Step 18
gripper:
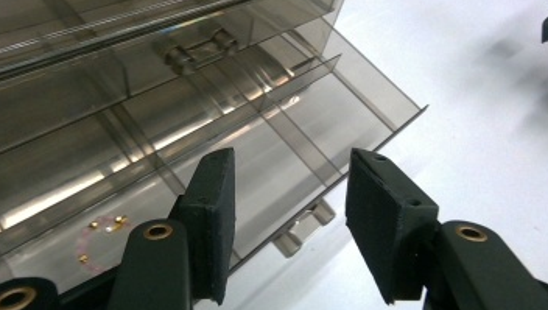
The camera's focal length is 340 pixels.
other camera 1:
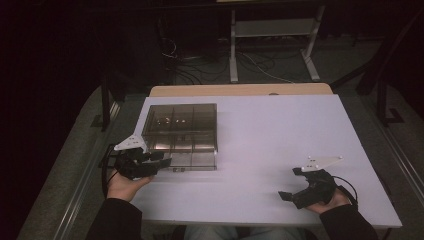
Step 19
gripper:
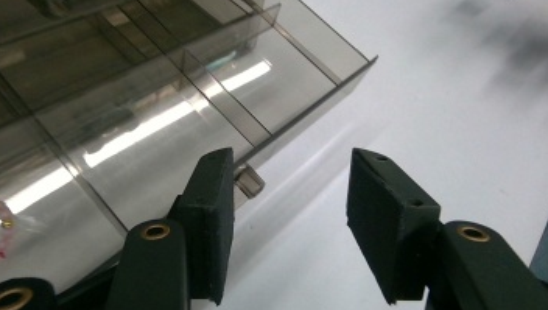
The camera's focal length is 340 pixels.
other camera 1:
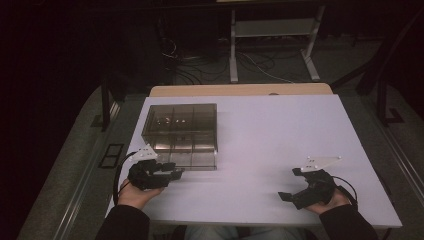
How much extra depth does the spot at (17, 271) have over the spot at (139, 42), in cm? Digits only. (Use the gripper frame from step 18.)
3.5
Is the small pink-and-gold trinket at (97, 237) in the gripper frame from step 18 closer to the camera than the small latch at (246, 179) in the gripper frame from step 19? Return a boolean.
False
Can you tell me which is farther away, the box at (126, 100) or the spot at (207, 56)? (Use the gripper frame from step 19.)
spot at (207, 56)
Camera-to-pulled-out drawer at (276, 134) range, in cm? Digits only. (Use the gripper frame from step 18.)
25.0
